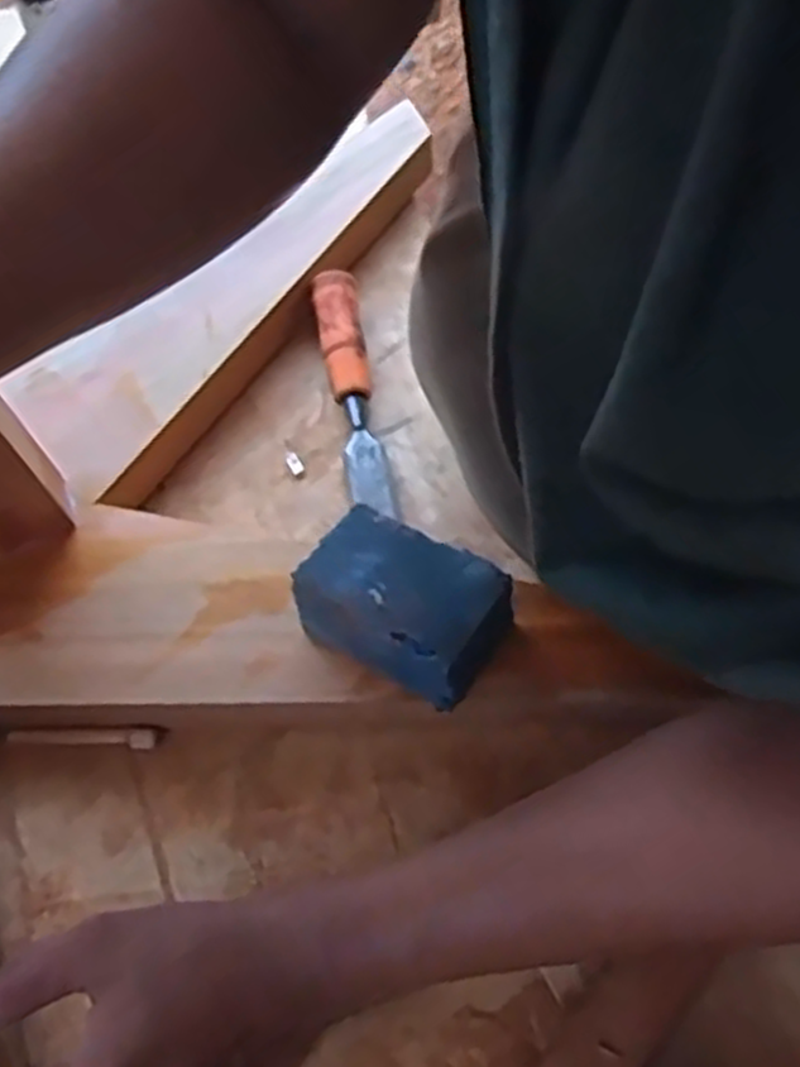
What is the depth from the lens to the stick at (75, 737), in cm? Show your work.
Edge pixels: (6, 739), (158, 739)
True size across the line of sight ≈ 7.4 cm
Size in the image = 158 − 6 = 152 px
Focal length ≈ 960 px
Depth = focal length × true size / size in the image = 960 × 7.4 / 152 = 46.7 cm
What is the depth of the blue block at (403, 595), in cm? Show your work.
Edge pixels: (311, 551), (494, 652)
True size across the line of sight ≈ 9.6 cm
Size in the image = √((494 − 311)² + (652 − 551)²) = 209 px
Depth = focal length × true size / size in the image = 960 × 9.6 / 209 = 44.1 cm
